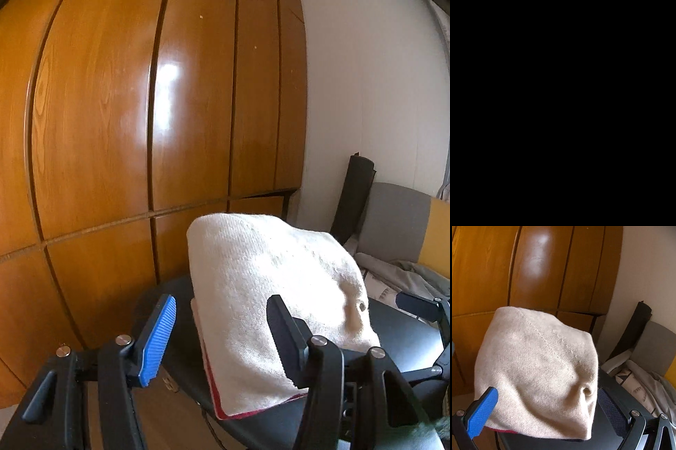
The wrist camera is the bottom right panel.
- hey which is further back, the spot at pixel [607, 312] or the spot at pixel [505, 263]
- The spot at pixel [607, 312]
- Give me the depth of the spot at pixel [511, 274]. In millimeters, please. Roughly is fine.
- Approximately 522 mm
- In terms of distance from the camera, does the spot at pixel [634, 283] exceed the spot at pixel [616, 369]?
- Yes
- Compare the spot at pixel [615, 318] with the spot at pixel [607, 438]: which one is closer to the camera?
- The spot at pixel [607, 438]
